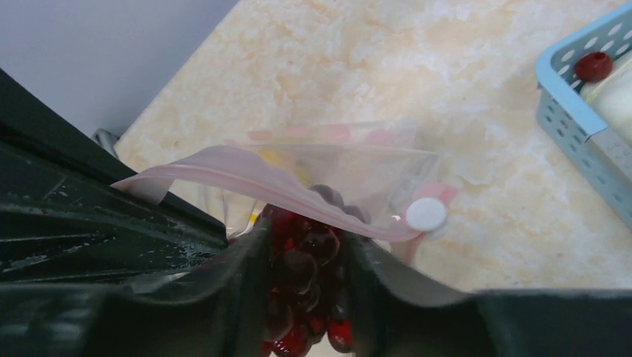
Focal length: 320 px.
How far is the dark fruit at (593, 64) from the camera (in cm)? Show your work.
Real size ≈ 1.9 cm
Edge pixels: (593, 53), (593, 81)
Apparent size = 81 − 53 = 28 px
Distance = focal length × real size / apparent size = 320 × 1.9 / 28 = 21.7 cm
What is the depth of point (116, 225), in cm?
8.2
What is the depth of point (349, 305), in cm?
11.8
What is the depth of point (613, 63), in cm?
22.0
